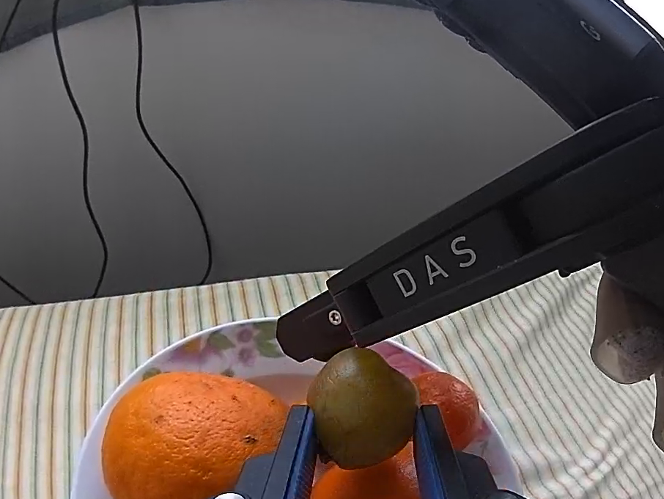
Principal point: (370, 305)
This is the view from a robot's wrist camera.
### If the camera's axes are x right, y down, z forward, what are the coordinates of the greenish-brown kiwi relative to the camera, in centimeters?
(-0.1, 2.5, 10.6)

